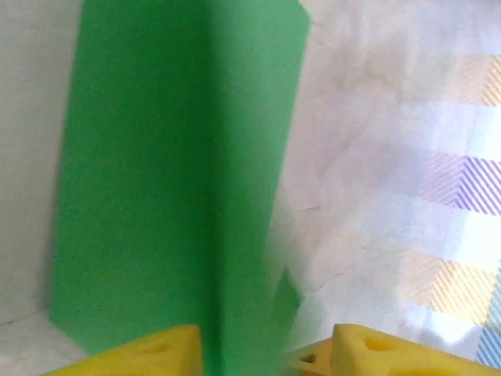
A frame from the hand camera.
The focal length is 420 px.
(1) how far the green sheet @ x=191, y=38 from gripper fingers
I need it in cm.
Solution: It's 8.3cm.
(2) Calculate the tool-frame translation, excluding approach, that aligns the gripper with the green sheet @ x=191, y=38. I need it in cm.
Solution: Go 2.1cm to the left and 5.9cm up.
